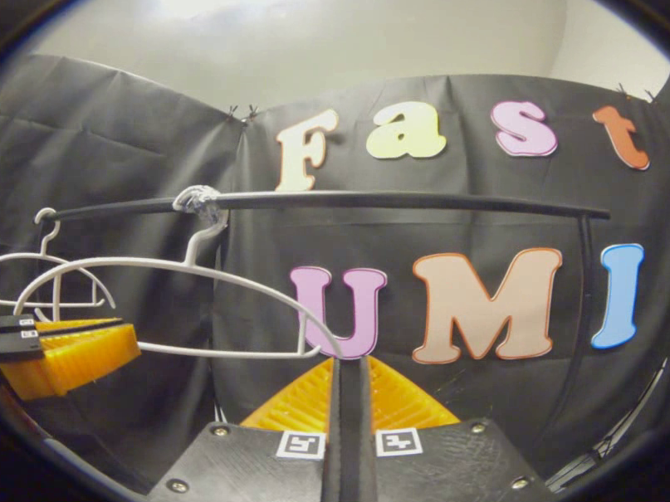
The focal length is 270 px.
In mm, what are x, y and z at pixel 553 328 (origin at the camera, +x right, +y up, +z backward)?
(478, -196, -412)

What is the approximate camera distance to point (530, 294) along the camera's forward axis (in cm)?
44.6

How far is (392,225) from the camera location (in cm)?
63.4

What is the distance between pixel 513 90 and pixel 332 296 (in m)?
0.978

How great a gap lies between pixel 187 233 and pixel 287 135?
1.845 ft

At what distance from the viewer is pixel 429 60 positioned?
744 mm

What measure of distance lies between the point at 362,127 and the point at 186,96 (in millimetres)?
852

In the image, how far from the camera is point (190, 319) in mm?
781

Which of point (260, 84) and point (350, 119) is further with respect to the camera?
point (260, 84)

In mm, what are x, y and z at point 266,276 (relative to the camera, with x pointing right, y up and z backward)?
(-221, -93, -820)

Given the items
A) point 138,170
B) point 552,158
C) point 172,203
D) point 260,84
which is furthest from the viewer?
point 260,84

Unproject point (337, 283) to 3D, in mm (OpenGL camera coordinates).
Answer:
(6, -97, -688)

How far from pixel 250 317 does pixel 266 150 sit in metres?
0.731

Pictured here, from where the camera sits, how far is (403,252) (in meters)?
0.608

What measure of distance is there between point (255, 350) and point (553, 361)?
84.3 centimetres

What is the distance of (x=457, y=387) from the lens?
0.497 m

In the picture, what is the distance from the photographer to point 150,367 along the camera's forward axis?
2.047 ft

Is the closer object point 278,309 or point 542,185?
point 542,185

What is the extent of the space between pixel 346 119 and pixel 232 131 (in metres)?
0.606

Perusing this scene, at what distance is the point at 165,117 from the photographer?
2.547 feet

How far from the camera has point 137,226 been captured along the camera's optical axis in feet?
2.128

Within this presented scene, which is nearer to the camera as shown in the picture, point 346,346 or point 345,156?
point 346,346

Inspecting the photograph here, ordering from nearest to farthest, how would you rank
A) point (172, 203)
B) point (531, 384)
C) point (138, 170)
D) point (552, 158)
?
point (172, 203)
point (531, 384)
point (552, 158)
point (138, 170)
